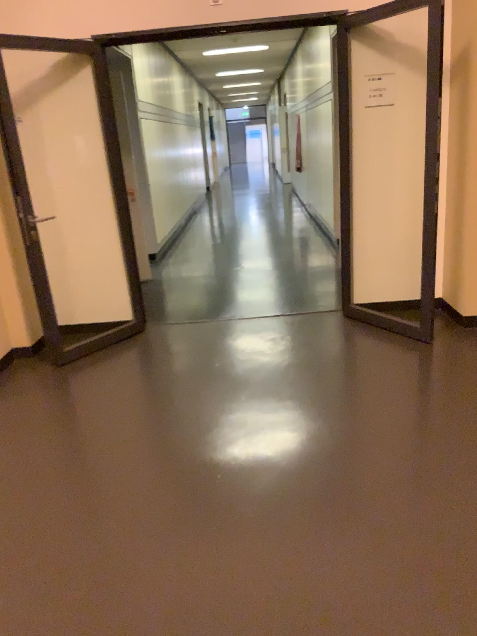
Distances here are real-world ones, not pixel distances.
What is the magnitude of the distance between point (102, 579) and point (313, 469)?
1.00 metres

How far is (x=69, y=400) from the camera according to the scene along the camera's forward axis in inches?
129

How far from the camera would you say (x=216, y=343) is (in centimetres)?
400

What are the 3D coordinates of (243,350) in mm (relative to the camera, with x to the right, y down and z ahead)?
(44, 283, 3826)

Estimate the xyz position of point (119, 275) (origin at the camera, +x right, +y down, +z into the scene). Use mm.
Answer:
(-957, -285, 4301)

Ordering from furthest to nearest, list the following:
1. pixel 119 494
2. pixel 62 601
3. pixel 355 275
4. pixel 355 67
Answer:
pixel 355 275, pixel 355 67, pixel 119 494, pixel 62 601

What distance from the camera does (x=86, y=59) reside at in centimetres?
379

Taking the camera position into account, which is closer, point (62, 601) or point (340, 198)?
point (62, 601)

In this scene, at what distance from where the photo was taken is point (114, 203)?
4098mm

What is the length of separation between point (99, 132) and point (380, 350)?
2.57m

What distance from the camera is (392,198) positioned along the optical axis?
13.4 feet

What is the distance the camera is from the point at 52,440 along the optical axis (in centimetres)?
284

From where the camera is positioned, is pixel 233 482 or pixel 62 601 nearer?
pixel 62 601

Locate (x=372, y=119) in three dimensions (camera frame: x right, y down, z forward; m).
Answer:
(0.99, -1.40, 3.88)

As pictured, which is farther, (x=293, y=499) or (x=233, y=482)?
(x=233, y=482)

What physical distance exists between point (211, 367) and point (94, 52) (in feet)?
7.78

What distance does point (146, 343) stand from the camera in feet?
13.5

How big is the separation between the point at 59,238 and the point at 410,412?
2946mm

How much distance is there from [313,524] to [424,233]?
2.16 meters

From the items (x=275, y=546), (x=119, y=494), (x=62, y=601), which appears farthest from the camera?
(x=119, y=494)

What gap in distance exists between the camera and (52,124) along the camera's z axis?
13.0 feet

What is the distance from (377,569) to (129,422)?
1.58 meters

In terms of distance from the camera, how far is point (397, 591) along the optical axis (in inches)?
68.7
